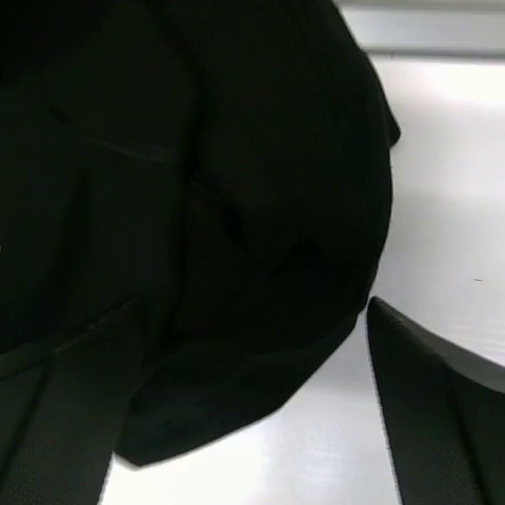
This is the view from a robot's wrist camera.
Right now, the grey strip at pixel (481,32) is 167mm from the gripper tips.
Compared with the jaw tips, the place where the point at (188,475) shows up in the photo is lower.
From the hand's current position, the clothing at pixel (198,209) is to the left.
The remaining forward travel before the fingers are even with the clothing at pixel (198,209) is 71mm.
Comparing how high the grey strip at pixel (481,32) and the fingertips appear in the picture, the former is higher.
